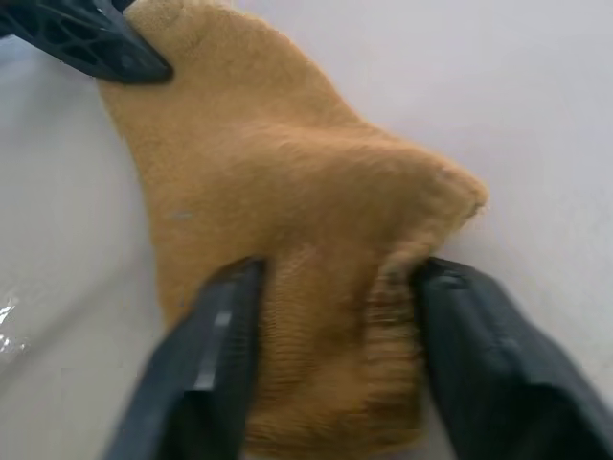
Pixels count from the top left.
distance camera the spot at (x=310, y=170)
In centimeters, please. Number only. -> 9.4
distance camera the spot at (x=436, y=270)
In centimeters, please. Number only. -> 7.6
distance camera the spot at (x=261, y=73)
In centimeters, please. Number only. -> 12.8
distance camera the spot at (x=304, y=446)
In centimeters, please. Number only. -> 7.7
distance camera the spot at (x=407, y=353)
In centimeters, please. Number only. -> 7.7
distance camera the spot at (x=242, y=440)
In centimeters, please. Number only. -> 7.3
